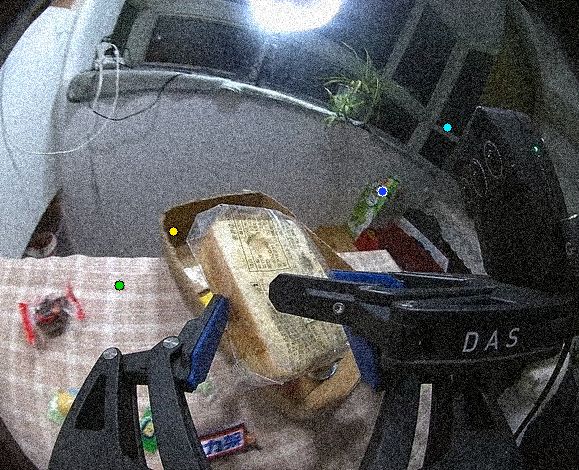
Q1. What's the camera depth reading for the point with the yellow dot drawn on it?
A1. Approx. 249mm.

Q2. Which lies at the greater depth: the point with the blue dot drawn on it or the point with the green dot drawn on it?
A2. The point with the blue dot drawn on it.

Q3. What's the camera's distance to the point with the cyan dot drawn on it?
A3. Approx. 1437mm.

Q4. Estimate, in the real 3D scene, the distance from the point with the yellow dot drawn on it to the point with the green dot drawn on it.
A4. Approx. 95mm.

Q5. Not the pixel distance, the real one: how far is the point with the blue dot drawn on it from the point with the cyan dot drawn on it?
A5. Approx. 1539mm.

